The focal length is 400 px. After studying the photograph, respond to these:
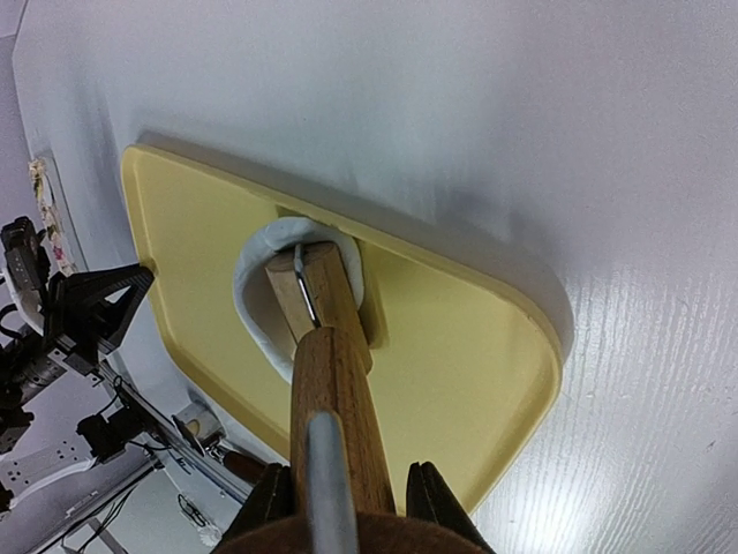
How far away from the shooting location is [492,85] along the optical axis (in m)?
0.103

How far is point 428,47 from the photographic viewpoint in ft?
0.356

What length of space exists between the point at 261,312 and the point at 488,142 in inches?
4.32

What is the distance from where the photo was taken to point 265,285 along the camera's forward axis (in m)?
0.159

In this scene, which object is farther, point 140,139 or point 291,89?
point 140,139

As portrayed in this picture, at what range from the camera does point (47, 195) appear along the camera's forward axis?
0.507 m

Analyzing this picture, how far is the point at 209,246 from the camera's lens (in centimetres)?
23.3

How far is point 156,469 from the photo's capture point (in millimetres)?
863

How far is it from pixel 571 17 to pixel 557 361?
10.8cm

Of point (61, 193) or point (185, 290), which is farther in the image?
point (61, 193)

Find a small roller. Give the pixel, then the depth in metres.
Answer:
(334, 369), 0.112 metres

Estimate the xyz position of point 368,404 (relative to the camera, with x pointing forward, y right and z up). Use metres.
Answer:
(0.104, 0.002, -0.034)

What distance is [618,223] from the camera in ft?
0.324

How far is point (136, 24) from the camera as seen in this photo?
187 mm

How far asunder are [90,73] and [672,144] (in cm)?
38.1

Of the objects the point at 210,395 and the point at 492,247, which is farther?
the point at 210,395

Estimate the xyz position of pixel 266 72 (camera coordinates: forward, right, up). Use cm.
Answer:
(14.9, -3.9, 8.6)

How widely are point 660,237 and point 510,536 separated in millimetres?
197
